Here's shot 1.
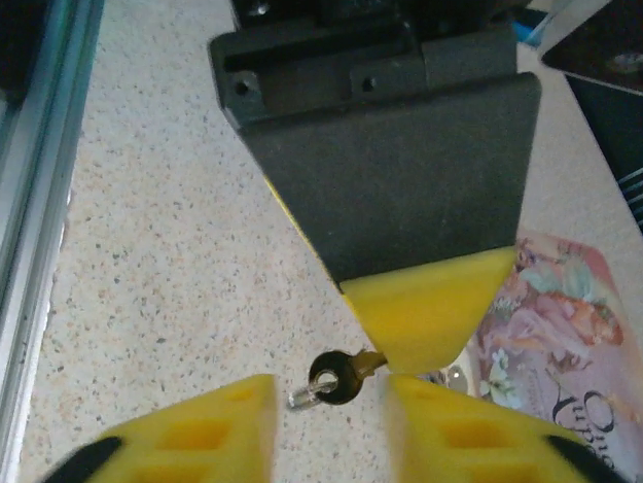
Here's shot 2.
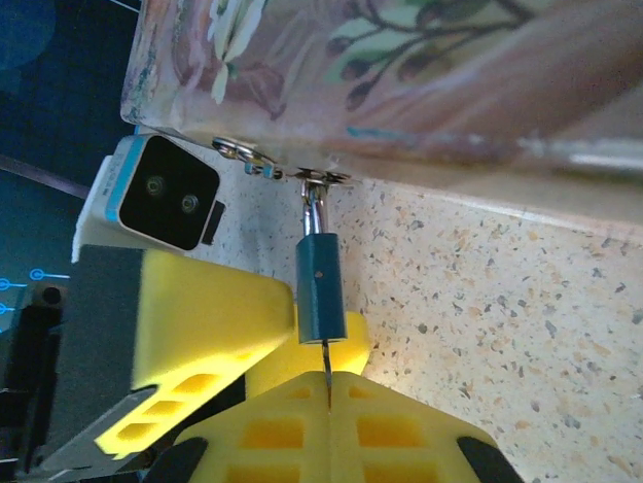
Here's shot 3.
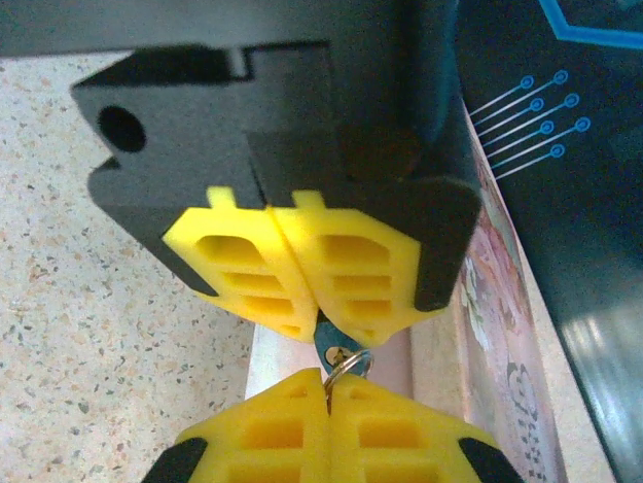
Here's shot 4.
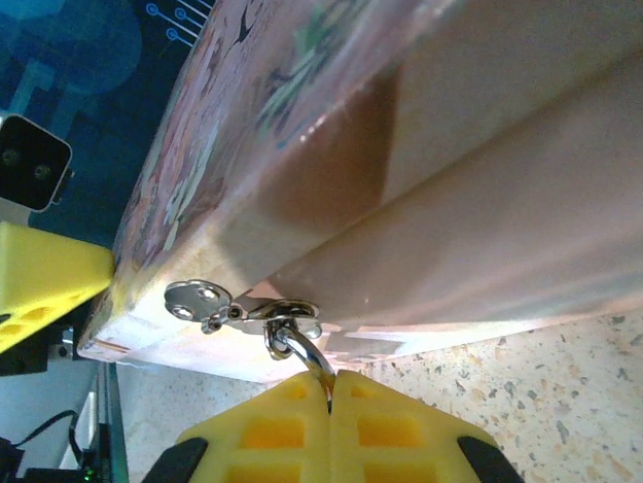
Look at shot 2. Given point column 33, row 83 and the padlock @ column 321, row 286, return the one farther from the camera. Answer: point column 33, row 83
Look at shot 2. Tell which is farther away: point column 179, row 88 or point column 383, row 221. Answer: point column 383, row 221
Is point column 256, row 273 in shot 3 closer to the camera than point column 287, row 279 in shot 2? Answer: yes
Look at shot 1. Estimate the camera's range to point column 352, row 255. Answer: roughly 7.7 cm
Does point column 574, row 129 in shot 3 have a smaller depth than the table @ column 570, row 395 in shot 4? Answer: no
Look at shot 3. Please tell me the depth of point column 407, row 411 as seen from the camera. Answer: roughly 7.1 cm
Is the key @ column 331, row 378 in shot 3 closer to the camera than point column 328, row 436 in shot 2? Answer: no
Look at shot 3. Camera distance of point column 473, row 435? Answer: roughly 6.3 cm
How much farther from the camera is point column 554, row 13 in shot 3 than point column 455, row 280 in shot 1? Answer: 48.0 cm
